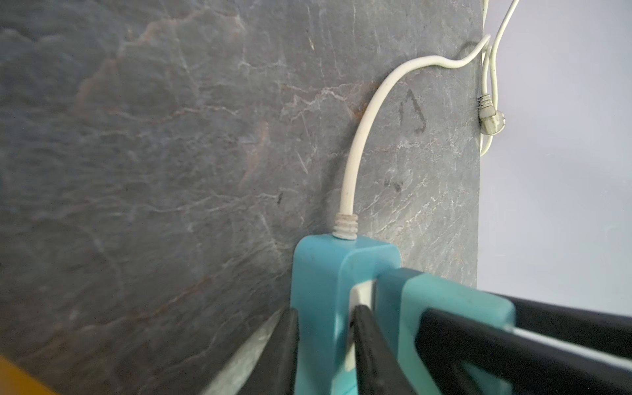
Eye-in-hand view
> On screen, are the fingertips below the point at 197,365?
No
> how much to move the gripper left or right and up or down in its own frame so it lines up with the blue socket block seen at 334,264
0.7 cm right, 2.3 cm up
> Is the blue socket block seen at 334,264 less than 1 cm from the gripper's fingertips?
No
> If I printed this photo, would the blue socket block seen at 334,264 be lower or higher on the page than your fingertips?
Higher
